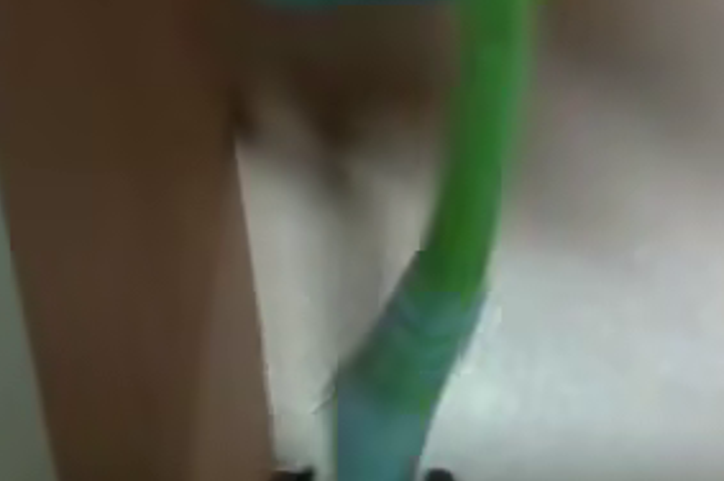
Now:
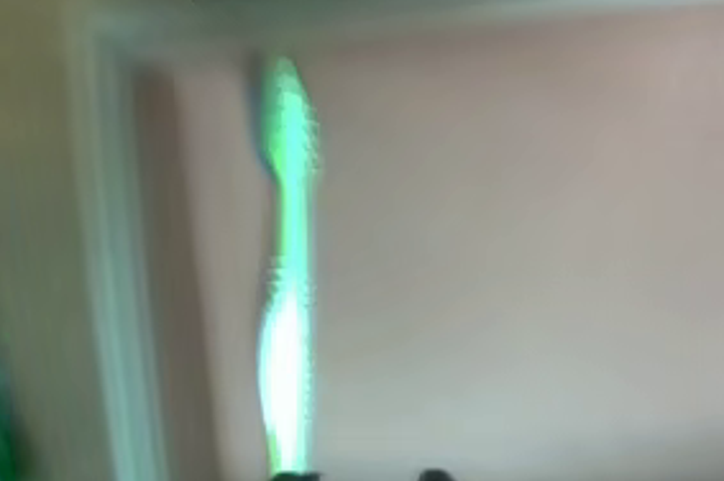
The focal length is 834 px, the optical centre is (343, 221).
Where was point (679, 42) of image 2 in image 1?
out of view
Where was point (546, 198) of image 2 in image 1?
out of view
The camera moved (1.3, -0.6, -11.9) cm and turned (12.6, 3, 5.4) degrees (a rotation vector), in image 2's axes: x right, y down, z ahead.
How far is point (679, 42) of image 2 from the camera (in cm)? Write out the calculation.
Match in image 1: out of view, so can't triangulate
Depth by eye ≈ 25.1 cm
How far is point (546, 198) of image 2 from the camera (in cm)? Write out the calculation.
Match in image 1: out of view, so can't triangulate
Depth by eye ≈ 25.4 cm
